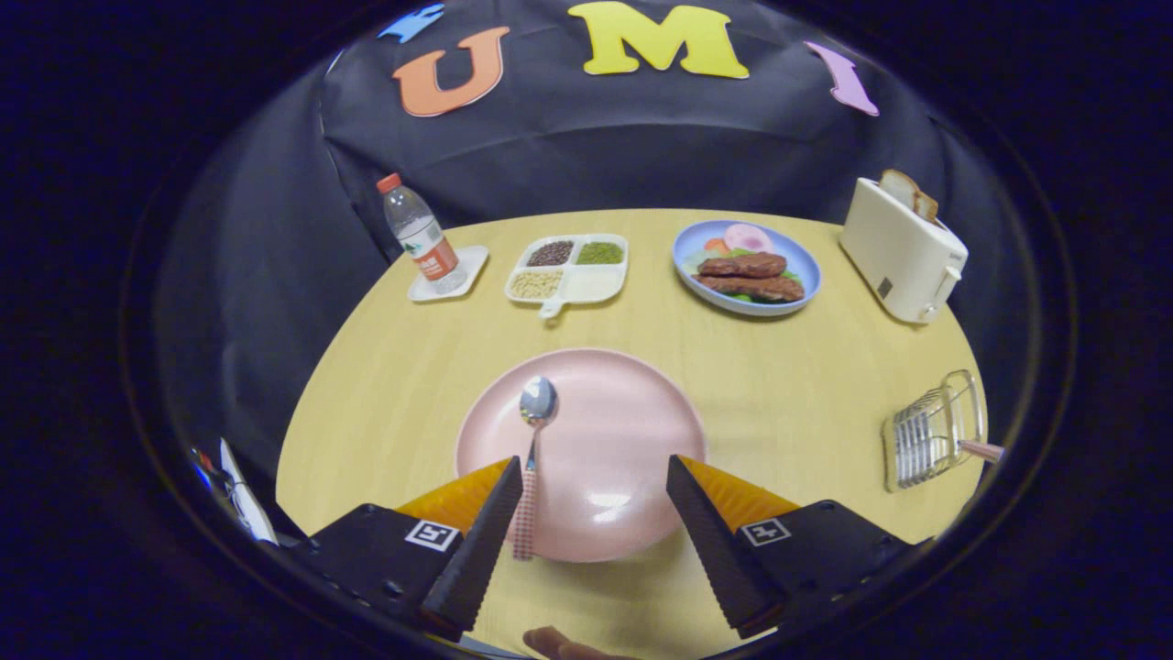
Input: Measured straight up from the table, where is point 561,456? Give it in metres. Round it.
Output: 0.00 m
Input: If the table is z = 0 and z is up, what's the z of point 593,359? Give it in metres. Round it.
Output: 0.02 m
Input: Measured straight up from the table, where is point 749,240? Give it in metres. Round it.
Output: 0.03 m
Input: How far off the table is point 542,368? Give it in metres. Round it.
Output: 0.02 m
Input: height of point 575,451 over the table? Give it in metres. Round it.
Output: 0.00 m
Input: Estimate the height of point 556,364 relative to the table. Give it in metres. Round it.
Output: 0.02 m
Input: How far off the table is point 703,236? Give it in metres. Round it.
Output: 0.02 m
